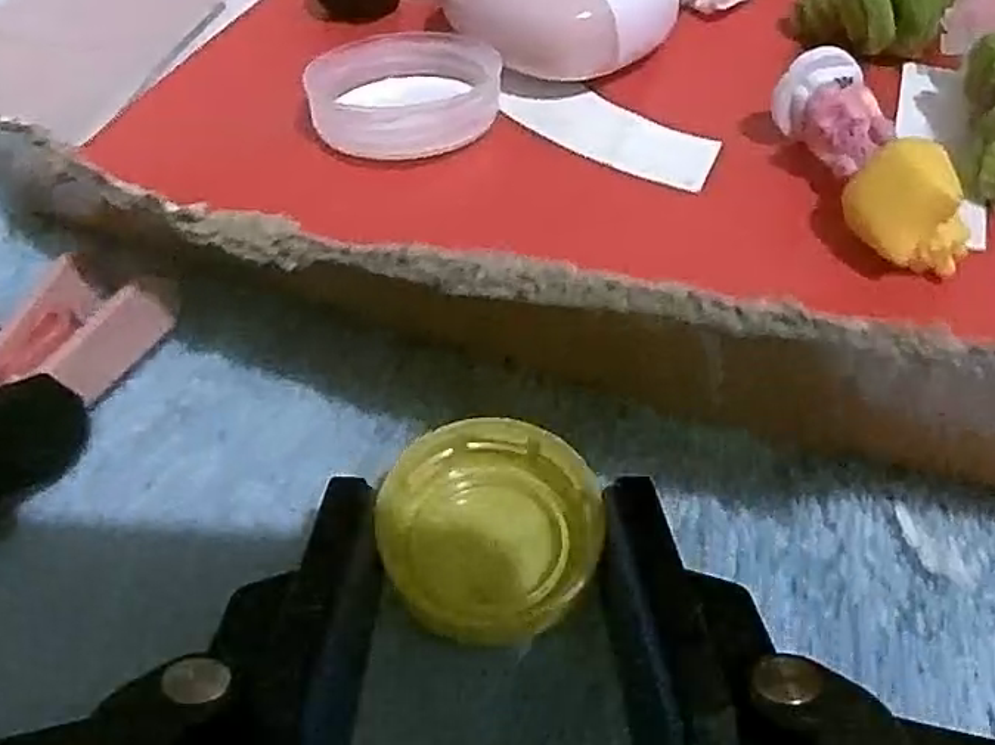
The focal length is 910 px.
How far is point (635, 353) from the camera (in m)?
0.111
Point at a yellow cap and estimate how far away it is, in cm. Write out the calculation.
Pixel: (492, 548)
Opposite edges: (490, 418), (490, 646)
Apparent size = 646 − 418 = 228 px
Real size ≈ 3.1 cm
Distance from the camera = focal length × real size ÷ apparent size = 910 × 3.1 ÷ 228 = 12.4 cm
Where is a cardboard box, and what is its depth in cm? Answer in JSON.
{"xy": [787, 353], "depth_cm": 9.1}
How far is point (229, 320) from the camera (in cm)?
16.8
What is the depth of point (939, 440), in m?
0.107
